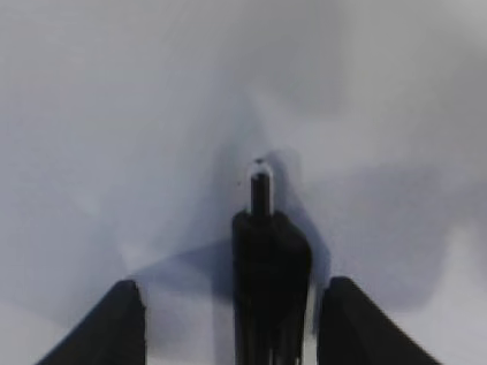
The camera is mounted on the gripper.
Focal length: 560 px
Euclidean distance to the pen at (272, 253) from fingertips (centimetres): 1.8
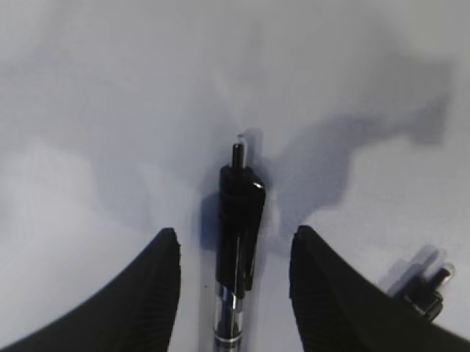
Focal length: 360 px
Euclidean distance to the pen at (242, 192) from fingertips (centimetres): 1.6
